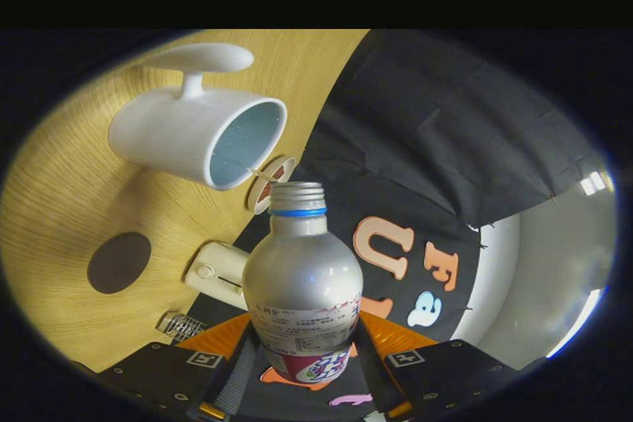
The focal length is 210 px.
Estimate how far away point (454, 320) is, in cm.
82.9
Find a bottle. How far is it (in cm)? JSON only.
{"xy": [302, 273], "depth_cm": 9.3}
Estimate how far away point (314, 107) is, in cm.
49.3
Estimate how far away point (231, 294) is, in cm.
41.3
